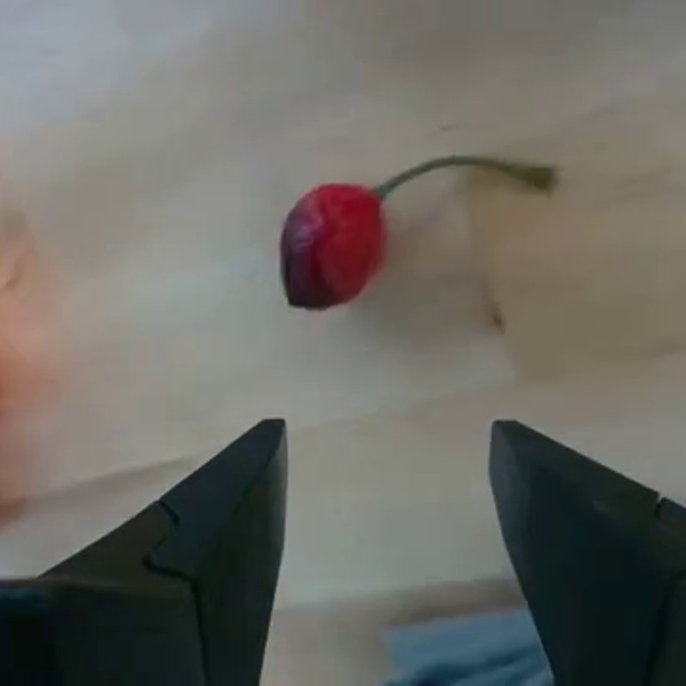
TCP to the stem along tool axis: 1.9 centimetres.
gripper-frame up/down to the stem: 4.5 centimetres up.
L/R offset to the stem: 2.3 centimetres right.
